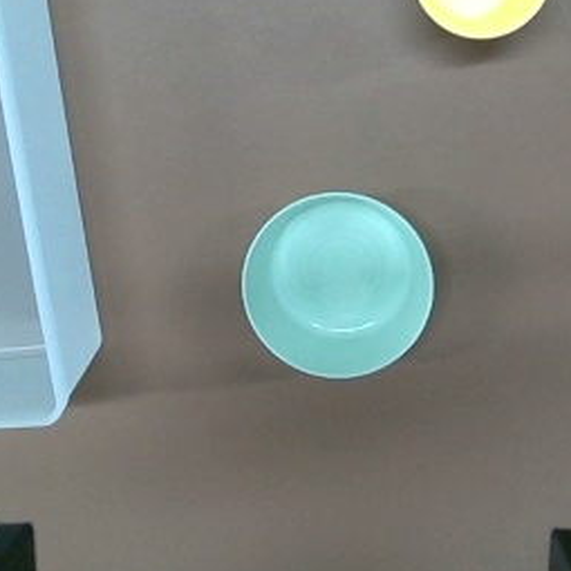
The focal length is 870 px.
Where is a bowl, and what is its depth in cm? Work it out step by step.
Position in the image: (337, 276)
Edges: (242, 285), (433, 285)
Apparent span = 433 − 242 = 191 px
Real span ≈ 12.5 cm
Depth = focal length × real span ÷ apparent span = 870 × 12.5 ÷ 191 = 56.9 cm
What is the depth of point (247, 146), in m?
0.569
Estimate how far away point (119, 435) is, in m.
0.617
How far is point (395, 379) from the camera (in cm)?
60.2
